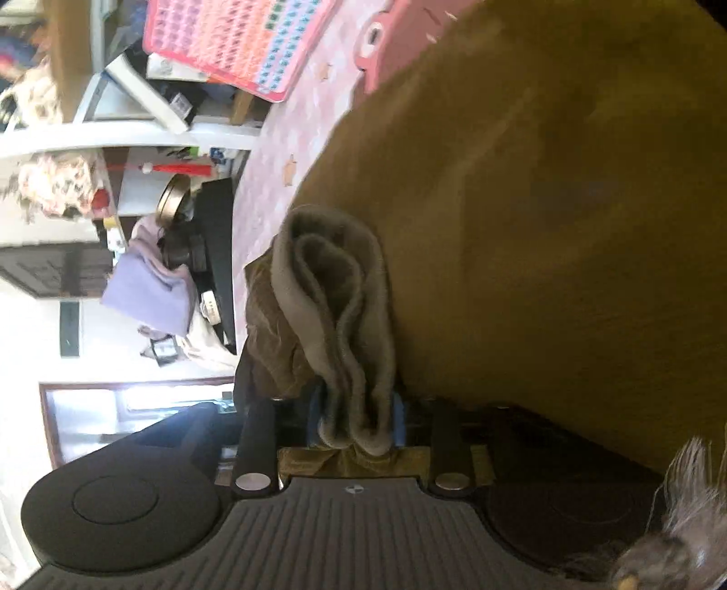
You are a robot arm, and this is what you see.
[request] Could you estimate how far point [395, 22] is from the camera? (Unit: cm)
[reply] About 16 cm.
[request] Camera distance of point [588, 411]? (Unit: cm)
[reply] Roughly 7 cm.
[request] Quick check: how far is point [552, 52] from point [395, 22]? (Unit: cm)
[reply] Roughly 14 cm in a straight line.
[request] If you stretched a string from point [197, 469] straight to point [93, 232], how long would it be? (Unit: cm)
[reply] Approximately 166 cm.
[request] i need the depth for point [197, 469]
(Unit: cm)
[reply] Maybe 6 cm.
